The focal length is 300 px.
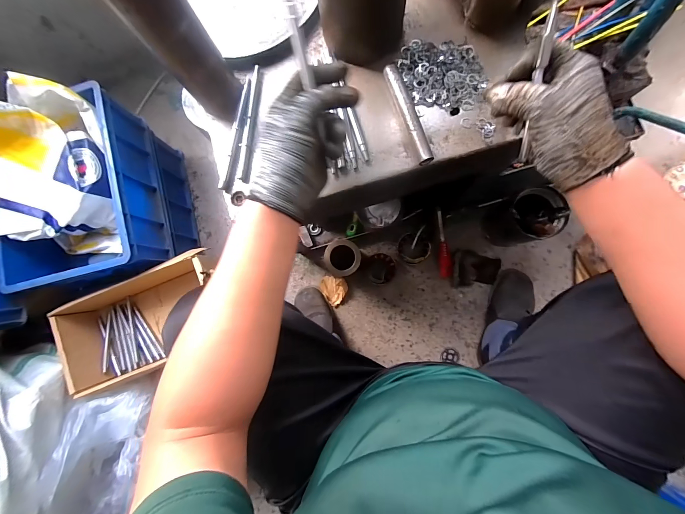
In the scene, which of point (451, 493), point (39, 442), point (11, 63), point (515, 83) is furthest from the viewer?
point (11, 63)

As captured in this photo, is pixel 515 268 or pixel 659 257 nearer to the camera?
pixel 659 257

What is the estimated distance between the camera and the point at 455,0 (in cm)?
42.1

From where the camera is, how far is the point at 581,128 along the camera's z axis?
26.8 cm

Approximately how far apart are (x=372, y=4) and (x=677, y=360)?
0.50m

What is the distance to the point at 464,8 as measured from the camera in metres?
0.42

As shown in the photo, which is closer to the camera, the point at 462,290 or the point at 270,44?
the point at 270,44

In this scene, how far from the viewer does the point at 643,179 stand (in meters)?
0.27

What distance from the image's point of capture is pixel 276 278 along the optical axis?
0.32m

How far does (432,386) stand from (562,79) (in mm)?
360

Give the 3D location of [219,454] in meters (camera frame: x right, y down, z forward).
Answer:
(-0.114, 0.183, 0.276)

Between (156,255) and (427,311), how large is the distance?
2.259 ft

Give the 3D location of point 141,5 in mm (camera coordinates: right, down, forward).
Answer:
(-182, -228, 271)

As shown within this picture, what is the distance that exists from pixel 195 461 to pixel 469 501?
0.24 metres

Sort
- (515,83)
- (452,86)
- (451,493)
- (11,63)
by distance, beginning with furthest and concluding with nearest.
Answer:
(11,63) → (452,86) → (515,83) → (451,493)

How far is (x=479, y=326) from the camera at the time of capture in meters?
0.79

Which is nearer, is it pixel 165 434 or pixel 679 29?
pixel 165 434

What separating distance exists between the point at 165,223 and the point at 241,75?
45.6 cm

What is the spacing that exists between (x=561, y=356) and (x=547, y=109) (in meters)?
0.32

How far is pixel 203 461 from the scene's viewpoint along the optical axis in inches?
10.72

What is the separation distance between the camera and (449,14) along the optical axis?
420mm

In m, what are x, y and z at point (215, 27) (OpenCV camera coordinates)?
(-0.178, -0.320, 0.416)

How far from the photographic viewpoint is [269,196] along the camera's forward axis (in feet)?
0.96
